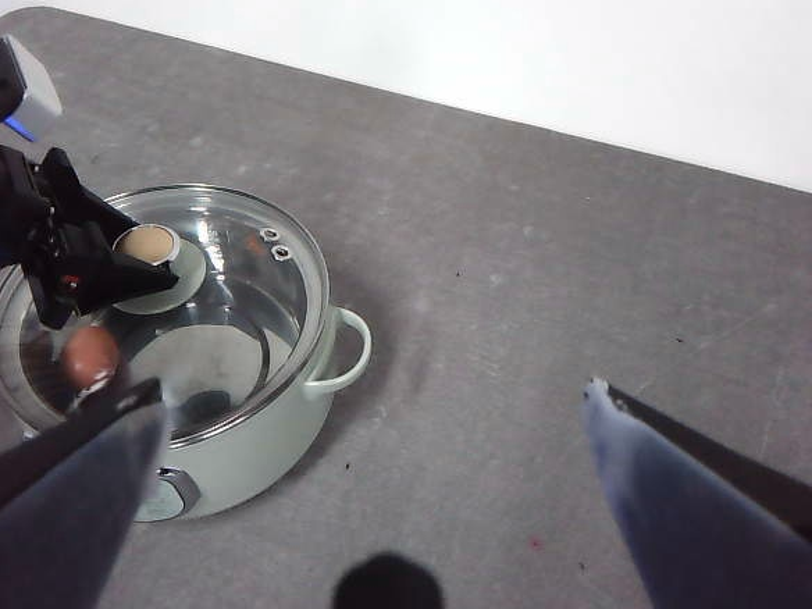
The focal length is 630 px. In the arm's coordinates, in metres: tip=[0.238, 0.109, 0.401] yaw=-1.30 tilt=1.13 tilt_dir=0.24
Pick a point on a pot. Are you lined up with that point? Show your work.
Pot: at (242, 359)
Going straight down, the gripper lands: below the image
Offset right in the image: about -0.089 m
Offset up in the image: about 0.244 m
Image right, in the arm's axes = (cos(yaw), sin(yaw)) = (cos(-1.30), sin(-1.30)) = (0.267, -0.964)
Image up, in the arm's axes = (-sin(yaw), cos(yaw)) = (0.964, 0.267)
Move = offset right * image right + offset up * image up = -0.089 * (0.267, -0.964) + 0.244 * (0.964, 0.267) = (0.211, 0.151) m
Goal = tip + move = (0.238, 0.109) + (0.211, 0.151) = (0.449, 0.260) m
Length of the move = sqrt(0.211^2 + 0.151^2) = 0.259 m
Lined up (within 0.02 m)? 0.259 >= 0.02, so no
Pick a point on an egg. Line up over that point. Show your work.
Egg: at (91, 355)
Going straight down, the gripper lands: below the image
Offset right in the image: about -0.204 m
Offset up in the image: about 0.226 m
Image right, in the arm's axes = (cos(yaw), sin(yaw)) = (cos(-1.30), sin(-1.30)) = (0.267, -0.964)
Image up, in the arm's axes = (-sin(yaw), cos(yaw)) = (0.964, 0.267)
Move = offset right * image right + offset up * image up = -0.204 * (0.267, -0.964) + 0.226 * (0.964, 0.267) = (0.163, 0.257) m
Goal = tip + move = (0.238, 0.109) + (0.163, 0.257) = (0.401, 0.366) m
Length of the move = sqrt(0.163^2 + 0.257^2) = 0.304 m
Already lined up (within 0.02 m)? 0.304 >= 0.02, so no
